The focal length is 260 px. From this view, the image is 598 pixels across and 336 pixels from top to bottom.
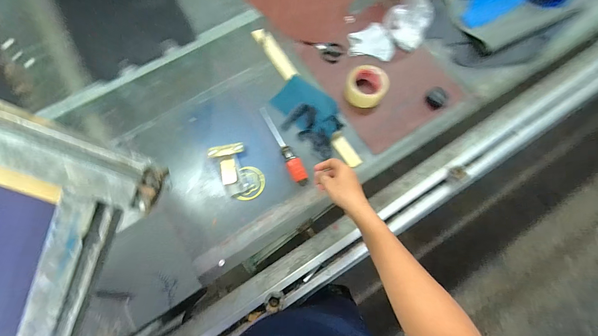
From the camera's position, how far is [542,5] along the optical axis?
29.40 inches

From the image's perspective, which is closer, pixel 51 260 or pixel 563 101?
pixel 51 260

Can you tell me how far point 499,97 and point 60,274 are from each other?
36.87 inches

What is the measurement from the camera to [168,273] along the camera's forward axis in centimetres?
58.5

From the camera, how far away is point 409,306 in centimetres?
37.0

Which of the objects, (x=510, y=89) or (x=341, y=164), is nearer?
(x=341, y=164)

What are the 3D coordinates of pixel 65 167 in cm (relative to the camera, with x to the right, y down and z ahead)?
(-16.8, 0.0, 19.0)

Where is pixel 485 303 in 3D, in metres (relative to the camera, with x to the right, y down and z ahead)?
(0.935, 0.680, 1.319)

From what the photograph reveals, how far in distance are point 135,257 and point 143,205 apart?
1.584 feet

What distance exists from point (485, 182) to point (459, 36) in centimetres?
98.6

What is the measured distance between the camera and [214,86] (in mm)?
695

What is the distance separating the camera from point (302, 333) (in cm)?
38.6

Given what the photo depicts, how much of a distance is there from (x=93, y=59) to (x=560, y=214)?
2241 mm

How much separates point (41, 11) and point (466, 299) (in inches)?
77.73

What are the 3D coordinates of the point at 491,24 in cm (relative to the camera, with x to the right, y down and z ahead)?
(55.1, -41.2, 75.4)

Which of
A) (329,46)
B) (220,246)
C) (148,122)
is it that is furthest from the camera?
(329,46)

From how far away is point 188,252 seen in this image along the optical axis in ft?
1.958

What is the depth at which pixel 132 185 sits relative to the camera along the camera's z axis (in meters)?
0.197

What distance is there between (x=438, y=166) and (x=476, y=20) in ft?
1.539

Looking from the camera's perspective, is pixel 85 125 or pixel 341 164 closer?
pixel 341 164

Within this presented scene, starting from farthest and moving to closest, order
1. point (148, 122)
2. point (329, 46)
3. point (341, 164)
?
point (329, 46), point (148, 122), point (341, 164)

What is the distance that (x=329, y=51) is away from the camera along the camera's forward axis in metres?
0.742

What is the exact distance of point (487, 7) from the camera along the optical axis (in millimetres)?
770
